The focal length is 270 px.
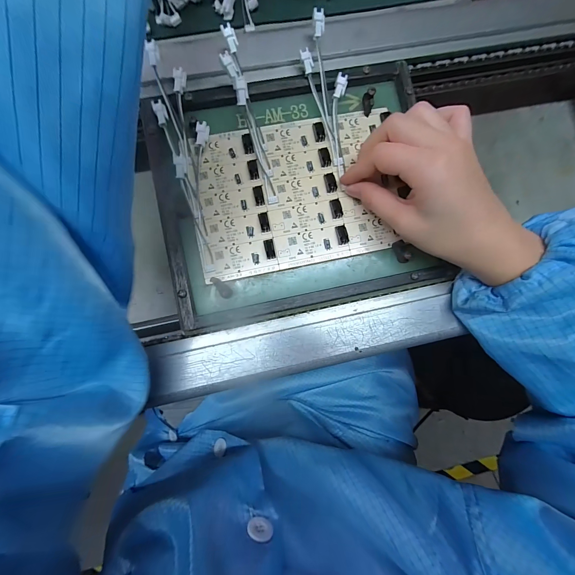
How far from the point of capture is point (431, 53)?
0.868 ft

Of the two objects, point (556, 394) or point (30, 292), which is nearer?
point (30, 292)

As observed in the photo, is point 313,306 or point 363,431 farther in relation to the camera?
point 363,431

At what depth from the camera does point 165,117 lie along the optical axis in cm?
23.1

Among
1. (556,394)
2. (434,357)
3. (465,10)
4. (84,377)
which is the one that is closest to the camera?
(84,377)

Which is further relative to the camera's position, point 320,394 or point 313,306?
point 320,394

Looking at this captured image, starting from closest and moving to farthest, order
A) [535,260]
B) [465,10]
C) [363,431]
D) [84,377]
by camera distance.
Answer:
1. [84,377]
2. [535,260]
3. [465,10]
4. [363,431]

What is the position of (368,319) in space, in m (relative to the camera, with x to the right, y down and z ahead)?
(0.069, 0.027, 0.234)

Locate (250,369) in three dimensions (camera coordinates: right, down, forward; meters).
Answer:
(-0.030, 0.067, 0.223)

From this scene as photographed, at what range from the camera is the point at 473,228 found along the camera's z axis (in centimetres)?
19.0

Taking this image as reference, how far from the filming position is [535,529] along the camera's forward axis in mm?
197

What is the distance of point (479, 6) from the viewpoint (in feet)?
0.878

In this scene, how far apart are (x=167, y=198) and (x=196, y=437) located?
0.288 m

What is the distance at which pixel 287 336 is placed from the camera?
0.748ft

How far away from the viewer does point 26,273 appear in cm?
11.0

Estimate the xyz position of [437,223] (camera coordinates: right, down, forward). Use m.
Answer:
(0.106, -0.046, 0.193)

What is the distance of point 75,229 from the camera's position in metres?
0.118

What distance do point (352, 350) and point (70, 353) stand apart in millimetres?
193

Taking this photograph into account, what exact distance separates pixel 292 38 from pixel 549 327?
1.063ft

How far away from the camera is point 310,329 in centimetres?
23.0

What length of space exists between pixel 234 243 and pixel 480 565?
0.296 m

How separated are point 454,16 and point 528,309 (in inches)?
11.29

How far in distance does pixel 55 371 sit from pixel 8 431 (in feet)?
0.144
